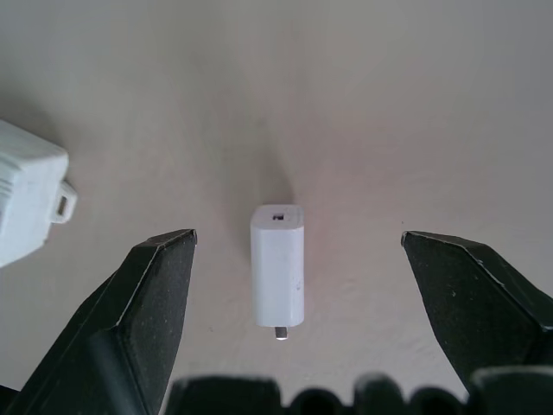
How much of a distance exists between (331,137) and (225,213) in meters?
0.068

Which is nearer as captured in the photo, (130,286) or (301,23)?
(130,286)

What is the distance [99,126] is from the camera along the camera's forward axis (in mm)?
178

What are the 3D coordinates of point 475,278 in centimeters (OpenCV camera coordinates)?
(4.3, 1.5, 7.1)

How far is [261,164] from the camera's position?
176 mm

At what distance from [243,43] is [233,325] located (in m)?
0.149

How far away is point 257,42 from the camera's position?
16.0cm

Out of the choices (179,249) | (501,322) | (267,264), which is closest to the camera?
(501,322)

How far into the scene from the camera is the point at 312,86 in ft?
0.535

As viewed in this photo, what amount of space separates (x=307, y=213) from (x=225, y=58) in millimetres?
87

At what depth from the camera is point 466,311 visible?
0.074 metres

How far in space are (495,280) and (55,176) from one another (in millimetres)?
192

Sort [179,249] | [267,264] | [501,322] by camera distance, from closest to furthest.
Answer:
[501,322] < [179,249] < [267,264]

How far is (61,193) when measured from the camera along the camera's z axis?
18.3 centimetres

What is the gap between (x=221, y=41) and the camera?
162 millimetres

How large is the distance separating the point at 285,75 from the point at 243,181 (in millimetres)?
56

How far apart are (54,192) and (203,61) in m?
0.104

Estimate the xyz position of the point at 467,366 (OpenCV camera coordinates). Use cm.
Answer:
(4.3, 3.5, 7.5)

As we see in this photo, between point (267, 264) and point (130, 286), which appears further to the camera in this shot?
point (267, 264)

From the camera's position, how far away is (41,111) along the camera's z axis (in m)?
0.176

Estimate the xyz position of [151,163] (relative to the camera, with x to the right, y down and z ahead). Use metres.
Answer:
(-0.064, -0.023, 0.182)

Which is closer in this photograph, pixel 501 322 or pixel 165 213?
pixel 501 322

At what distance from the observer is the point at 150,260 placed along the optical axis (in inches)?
2.84
